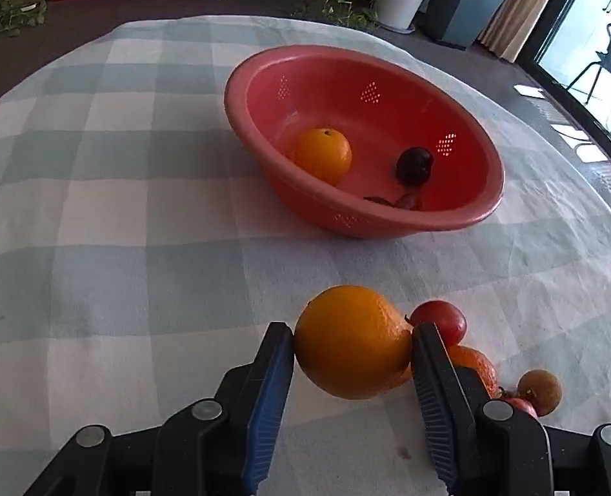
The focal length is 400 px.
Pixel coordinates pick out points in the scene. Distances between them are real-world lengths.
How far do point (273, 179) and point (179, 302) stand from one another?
0.299ft

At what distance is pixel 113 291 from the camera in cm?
19.0

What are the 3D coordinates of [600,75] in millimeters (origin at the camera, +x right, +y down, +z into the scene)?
(1897, -1131, 1890)

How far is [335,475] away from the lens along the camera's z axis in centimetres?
16.1

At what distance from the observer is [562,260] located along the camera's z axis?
29.4 cm

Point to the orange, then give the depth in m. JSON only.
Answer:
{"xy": [351, 341], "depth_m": 0.113}

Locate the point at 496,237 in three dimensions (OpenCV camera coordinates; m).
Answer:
(0.151, -0.008, 0.292)

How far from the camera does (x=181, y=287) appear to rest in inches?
8.01

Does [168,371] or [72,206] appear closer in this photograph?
[168,371]

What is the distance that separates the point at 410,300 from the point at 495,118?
333mm

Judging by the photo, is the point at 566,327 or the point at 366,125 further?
the point at 366,125

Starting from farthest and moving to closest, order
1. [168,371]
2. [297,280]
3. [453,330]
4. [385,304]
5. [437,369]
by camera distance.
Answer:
[297,280]
[453,330]
[168,371]
[385,304]
[437,369]

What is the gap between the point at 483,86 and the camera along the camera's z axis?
177.3 centimetres

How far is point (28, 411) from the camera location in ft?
0.458

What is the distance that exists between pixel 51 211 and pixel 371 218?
18.7 centimetres

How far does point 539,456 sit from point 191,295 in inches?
6.99

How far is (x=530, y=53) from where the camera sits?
7.197ft

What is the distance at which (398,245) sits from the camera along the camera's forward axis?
0.260 m
